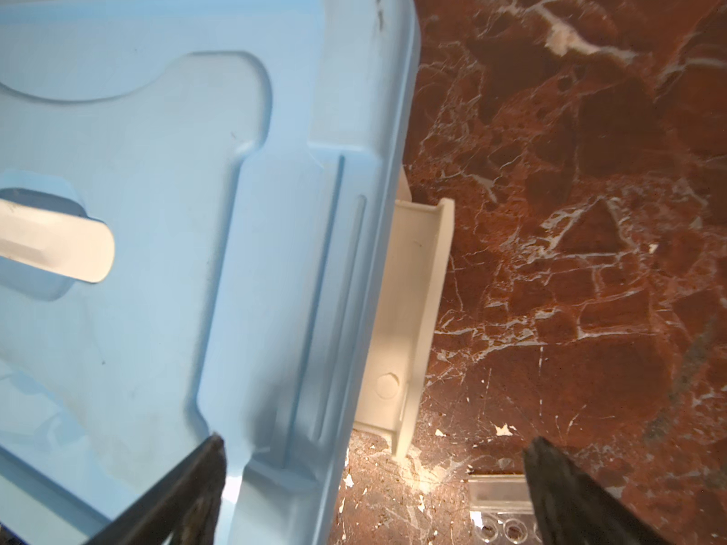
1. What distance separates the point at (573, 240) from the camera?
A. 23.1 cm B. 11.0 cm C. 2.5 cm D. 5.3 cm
A
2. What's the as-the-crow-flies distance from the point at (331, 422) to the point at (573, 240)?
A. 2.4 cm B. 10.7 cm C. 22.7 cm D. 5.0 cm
C
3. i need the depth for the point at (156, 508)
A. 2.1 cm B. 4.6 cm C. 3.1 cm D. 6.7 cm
D
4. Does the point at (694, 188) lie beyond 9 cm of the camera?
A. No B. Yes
B
